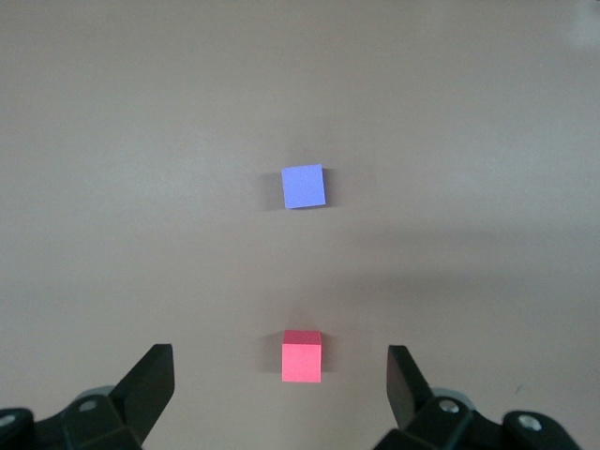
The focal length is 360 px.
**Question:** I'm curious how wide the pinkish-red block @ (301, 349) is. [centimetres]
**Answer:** Probably around 6.0 centimetres.

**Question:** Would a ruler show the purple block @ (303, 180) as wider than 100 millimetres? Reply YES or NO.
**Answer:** NO

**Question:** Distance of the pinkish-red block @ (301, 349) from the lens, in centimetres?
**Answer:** Roughly 56.6 centimetres from the viewpoint.

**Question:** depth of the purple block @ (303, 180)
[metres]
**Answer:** It's about 0.537 metres away.

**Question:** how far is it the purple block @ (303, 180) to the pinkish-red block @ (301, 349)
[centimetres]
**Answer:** Estimated: 26.1 centimetres.

